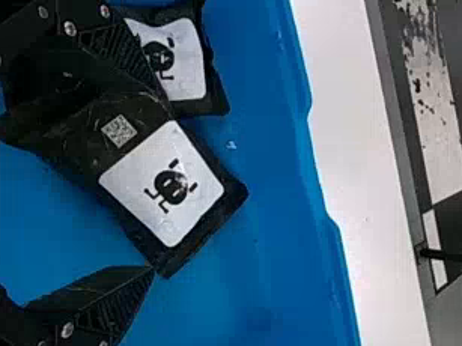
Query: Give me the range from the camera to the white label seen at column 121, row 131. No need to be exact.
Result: ~18 cm.
